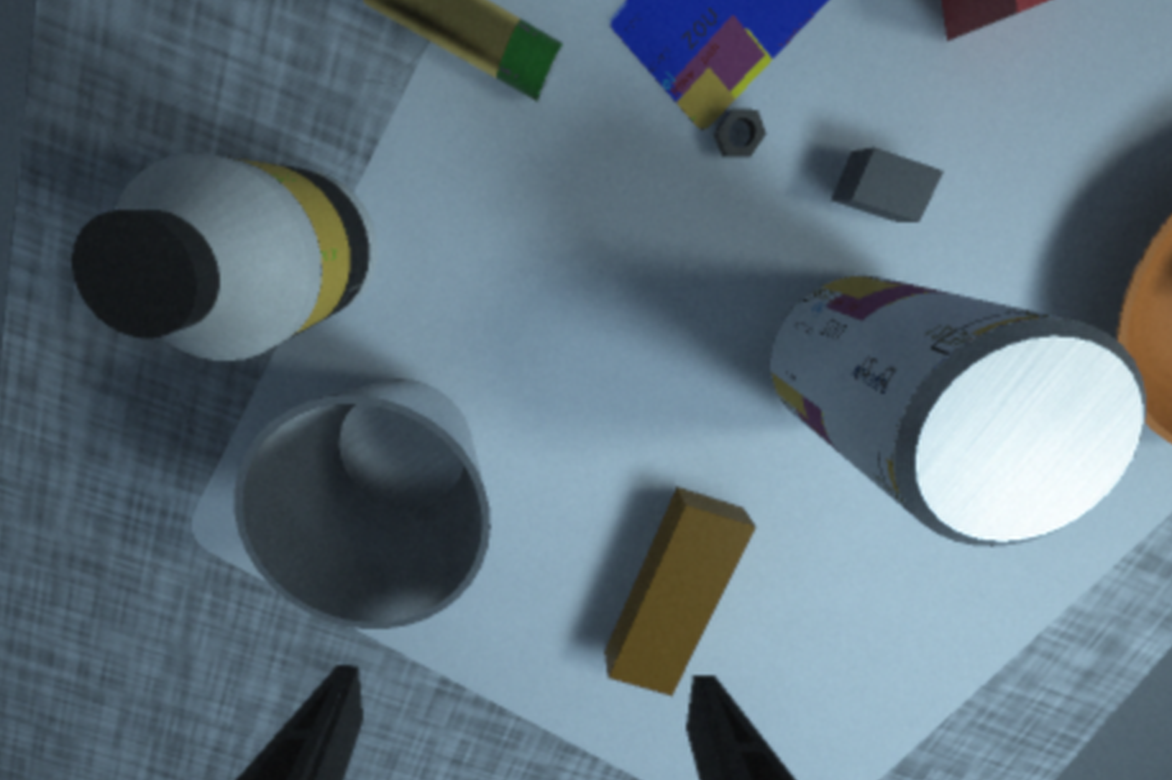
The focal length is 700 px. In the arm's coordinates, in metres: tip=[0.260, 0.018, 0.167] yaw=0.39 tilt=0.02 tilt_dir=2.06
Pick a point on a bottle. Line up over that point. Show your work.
Bottle: at (226, 254)
Spot straight below the gripper: (535, 409)
Error right in the image ~ -0.082 m
Error up in the image ~ 0.072 m
Image right, in the arm's axes = (cos(yaw), sin(yaw)) = (cos(0.39), sin(0.39)) = (0.925, 0.380)
Image up, in the arm's axes = (-sin(yaw), cos(yaw)) = (-0.380, 0.925)
Move = error right * image right + error up * image up = -0.082 * (0.925, 0.380) + 0.072 * (-0.380, 0.925) = (-0.103, 0.035) m
Target = tip + move = (0.260, 0.018) + (-0.103, 0.035) = (0.157, 0.053) m
Length of the move = sqrt((-0.103)**2 + 0.035**2) = 0.109 m
Lined up before the move (within 0.02 m)? 0.109 >= 0.02, so no
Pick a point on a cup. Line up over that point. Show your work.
Cup: at (367, 505)
Spot straight below the gripper: (535, 409)
Error right in the image ~ -0.077 m
Error up in the image ~ -0.045 m
Image right, in the arm's axes = (cos(yaw), sin(yaw)) = (cos(0.39), sin(0.39)) = (0.925, 0.380)
Image up, in the arm's axes = (-sin(yaw), cos(yaw)) = (-0.380, 0.925)
Move = error right * image right + error up * image up = -0.077 * (0.925, 0.380) + (-0.045) * (-0.380, 0.925) = (-0.054, -0.071) m
Target = tip + move = (0.260, 0.018) + (-0.054, -0.071) = (0.206, -0.053) m
Length of the move = sqrt((-0.054)**2 + (-0.071)**2) = 0.089 m
Lined up before the move (within 0.02 m)? 0.089 >= 0.02, so no
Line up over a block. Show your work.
Block: at (676, 589)
Spot straight below the gripper: (535, 409)
Error right in the image ~ 0.067 m
Error up in the image ~ -0.078 m
Image right, in the arm's axes = (cos(yaw), sin(yaw)) = (cos(0.39), sin(0.39)) = (0.925, 0.380)
Image up, in the arm's axes = (-sin(yaw), cos(yaw)) = (-0.380, 0.925)
Move = error right * image right + error up * image up = 0.067 * (0.925, 0.380) + (-0.078) * (-0.380, 0.925) = (0.092, -0.047) m
Target = tip + move = (0.260, 0.018) + (0.092, -0.047) = (0.352, -0.029) m
Length of the move = sqrt(0.092**2 + (-0.047)**2) = 0.103 m
Lined up before the move (within 0.02 m)? 0.103 >= 0.02, so no
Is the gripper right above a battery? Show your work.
Battery: at (472, 31)
Spot straight below the gripper: (535, 409)
Error right in the image ~ -0.025 m
Error up in the image ~ 0.142 m
Image right, in the arm's axes = (cos(yaw), sin(yaw)) = (cos(0.39), sin(0.39)) = (0.925, 0.380)
Image up, in the arm's axes = (-sin(yaw), cos(yaw)) = (-0.380, 0.925)
Move = error right * image right + error up * image up = -0.025 * (0.925, 0.380) + 0.142 * (-0.380, 0.925) = (-0.077, 0.122) m
Target = tip + move = (0.260, 0.018) + (-0.077, 0.122) = (0.183, 0.140) m
Length of the move = sqrt((-0.077)**2 + 0.122**2) = 0.144 m
Lined up (within 0.02 m)? 0.144 >= 0.02, so no
